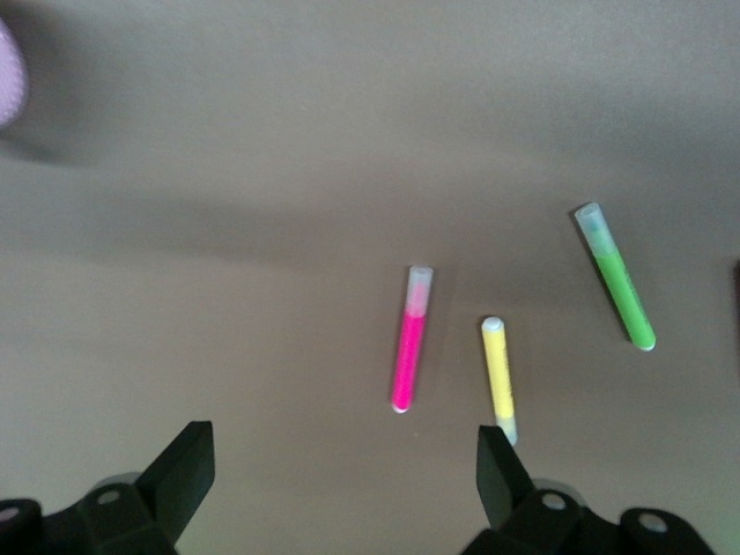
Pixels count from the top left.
To line up with the pink marker at 420,274, the gripper must shift right.
The forward offset of the pink marker at 420,274 from the gripper's fingertips along the gripper's axis is 158 millimeters.
To point right at the pink marker at 420,274, the image-frame shift for the gripper is up.
